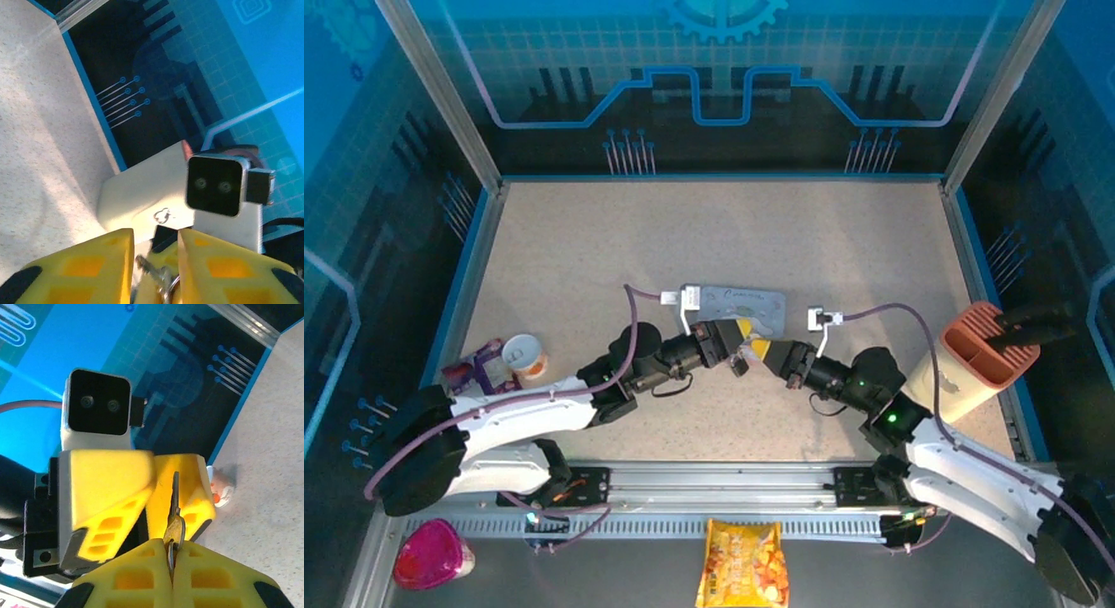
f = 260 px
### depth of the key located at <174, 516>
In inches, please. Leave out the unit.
3.6

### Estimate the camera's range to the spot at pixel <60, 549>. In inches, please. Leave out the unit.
4.7

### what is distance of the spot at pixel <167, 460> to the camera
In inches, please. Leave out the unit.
5.0

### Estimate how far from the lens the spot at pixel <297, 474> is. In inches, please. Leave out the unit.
15.0

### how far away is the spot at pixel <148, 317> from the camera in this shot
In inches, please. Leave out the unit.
30.2

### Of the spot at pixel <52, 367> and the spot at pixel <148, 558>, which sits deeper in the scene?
spot at pixel <52, 367>

